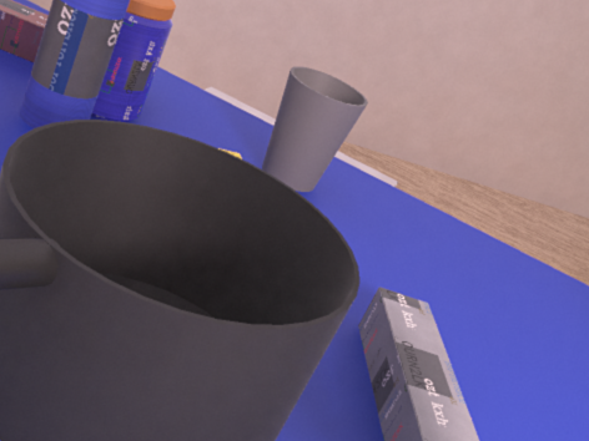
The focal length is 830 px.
The pot located at 94,340 — depth? Use m. Answer in JSON.
=> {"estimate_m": 0.374}
From this vantage point, how far off is the point at 71,374? Use m. Answer in JSON.
=> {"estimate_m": 0.384}
If I'm looking through this camera, how far away is the point at 102,390? Use m. Answer in JSON.
=> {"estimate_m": 0.384}
how far away is the box located at 421,406 from the camera in this shot
Use m. Answer in JSON.
=> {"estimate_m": 0.520}
Which object, the cup located at 311,126 or the point at 91,356, has more distance to the camera? Answer in JSON.
=> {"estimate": "cup located at 311,126"}
closest to cam between the point at 114,273 and the point at 180,378? Answer in JSON.
=> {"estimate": "point at 180,378"}
Estimate how far from the lens the point at 394,399 is. Use m. Answer in JSON.
=> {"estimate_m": 0.546}
Q: distance between the point at 114,273 and the box located at 421,406? Use m. Answer in JSON.
=> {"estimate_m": 0.223}
